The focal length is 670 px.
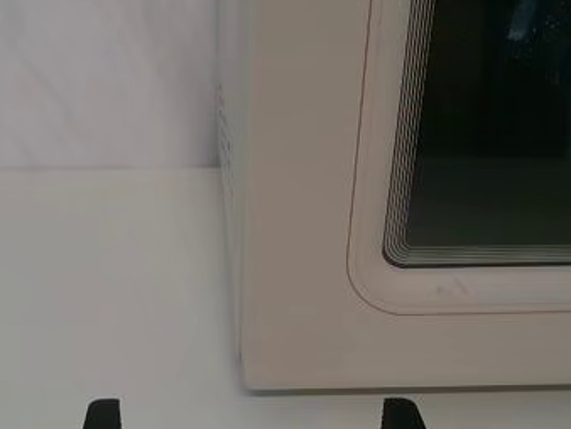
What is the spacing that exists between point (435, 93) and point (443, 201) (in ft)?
0.14

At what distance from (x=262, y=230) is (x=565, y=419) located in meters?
0.16

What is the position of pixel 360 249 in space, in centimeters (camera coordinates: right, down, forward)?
(2.9, 1.3, 26.5)

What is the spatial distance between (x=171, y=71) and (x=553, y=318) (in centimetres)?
33.3

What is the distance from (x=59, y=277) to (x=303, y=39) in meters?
0.24

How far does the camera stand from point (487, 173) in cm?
26.0

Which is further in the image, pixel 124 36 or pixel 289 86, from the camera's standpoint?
pixel 124 36

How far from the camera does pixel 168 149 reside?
0.54 meters

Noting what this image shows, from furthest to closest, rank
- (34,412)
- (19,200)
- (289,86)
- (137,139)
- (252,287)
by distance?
(137,139) > (19,200) > (34,412) > (252,287) > (289,86)

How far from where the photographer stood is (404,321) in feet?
0.93

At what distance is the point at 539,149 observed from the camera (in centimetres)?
25.9

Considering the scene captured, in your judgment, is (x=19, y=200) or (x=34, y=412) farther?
(x=19, y=200)

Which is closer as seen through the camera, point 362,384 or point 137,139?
point 362,384

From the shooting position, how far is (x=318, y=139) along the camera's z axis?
9.50 inches

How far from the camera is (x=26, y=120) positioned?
507 millimetres

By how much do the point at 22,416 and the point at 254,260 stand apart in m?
0.13

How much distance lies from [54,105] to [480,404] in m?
0.37

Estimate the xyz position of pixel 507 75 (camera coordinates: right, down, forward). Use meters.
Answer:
(0.078, -0.049, 0.243)

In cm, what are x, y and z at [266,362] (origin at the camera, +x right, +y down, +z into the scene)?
(-0.9, 6.3, 29.0)

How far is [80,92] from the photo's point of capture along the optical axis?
504mm

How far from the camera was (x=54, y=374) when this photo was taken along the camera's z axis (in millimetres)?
319

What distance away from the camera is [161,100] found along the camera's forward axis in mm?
518

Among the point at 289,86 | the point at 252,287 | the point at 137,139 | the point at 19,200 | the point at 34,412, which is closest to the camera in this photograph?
the point at 289,86
